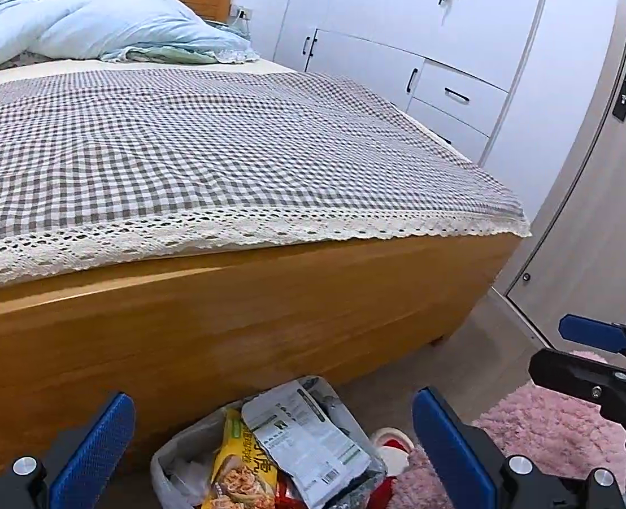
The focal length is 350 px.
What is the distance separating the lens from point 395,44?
54.25 inches

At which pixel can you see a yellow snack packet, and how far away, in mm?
[240,504], 305 mm

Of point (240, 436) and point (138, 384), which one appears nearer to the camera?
point (138, 384)

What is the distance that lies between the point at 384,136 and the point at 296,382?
20.38 inches

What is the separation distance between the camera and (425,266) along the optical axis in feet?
1.631

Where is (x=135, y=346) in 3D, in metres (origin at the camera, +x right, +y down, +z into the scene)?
(-0.150, 0.076, 0.261)

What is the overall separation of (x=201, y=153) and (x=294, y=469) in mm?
384

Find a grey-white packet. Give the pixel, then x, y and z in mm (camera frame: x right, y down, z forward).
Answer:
[308, 444], at (-1, 239, 394)

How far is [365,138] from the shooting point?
636 millimetres

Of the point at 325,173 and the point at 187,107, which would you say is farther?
the point at 187,107

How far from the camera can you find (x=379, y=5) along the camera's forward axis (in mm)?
1379

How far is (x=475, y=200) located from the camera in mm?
543

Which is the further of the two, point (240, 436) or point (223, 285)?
point (240, 436)

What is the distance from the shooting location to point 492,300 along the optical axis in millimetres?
1237

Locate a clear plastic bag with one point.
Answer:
[178,504]

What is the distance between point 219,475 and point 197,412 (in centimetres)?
9.9

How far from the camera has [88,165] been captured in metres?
0.277

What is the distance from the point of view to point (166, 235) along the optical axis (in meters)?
0.234

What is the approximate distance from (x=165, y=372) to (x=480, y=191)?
2.031 ft

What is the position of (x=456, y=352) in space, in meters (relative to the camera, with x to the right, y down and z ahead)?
(0.424, 0.272, 0.925)
